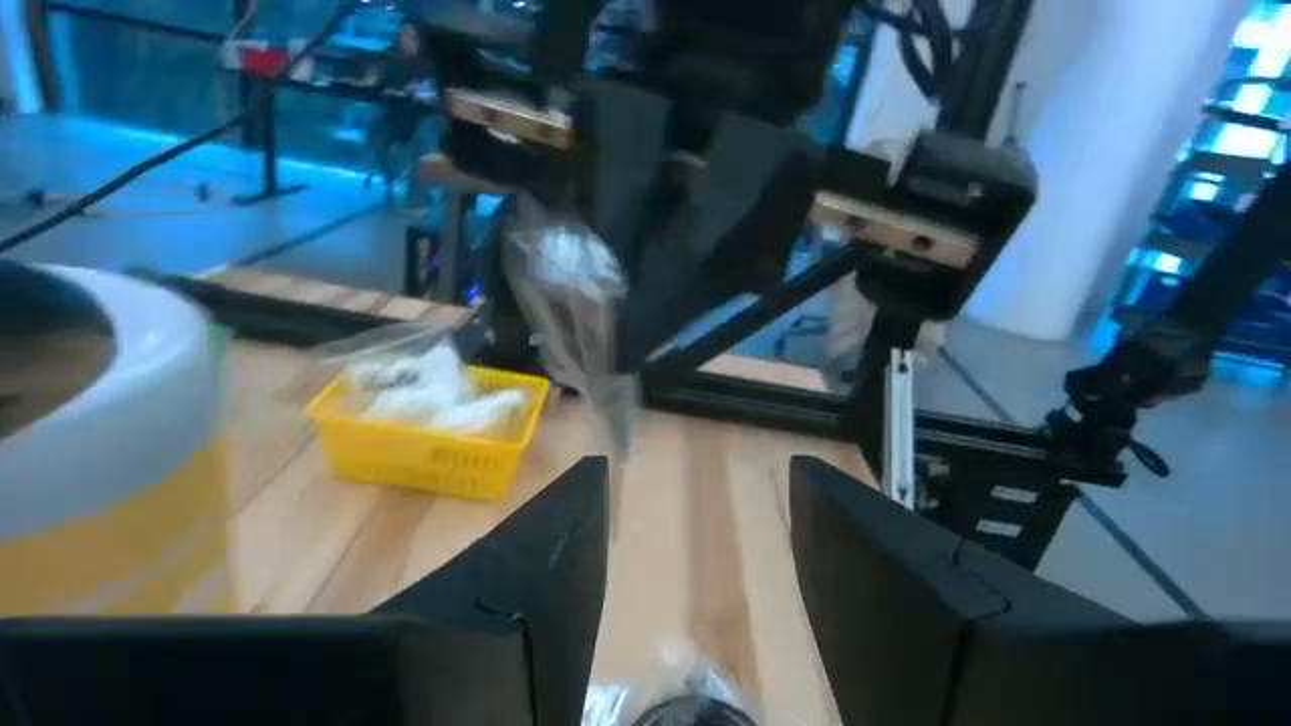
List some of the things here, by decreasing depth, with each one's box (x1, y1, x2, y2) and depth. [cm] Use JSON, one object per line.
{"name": "white column", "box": [966, 0, 1249, 341], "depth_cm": 356.7}
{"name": "clear plastic bag", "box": [313, 323, 529, 438], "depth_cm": 47.3}
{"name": "yellow plastic basket", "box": [307, 367, 551, 500], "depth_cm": 45.2}
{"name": "white and yellow container", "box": [0, 268, 234, 615], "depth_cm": 15.0}

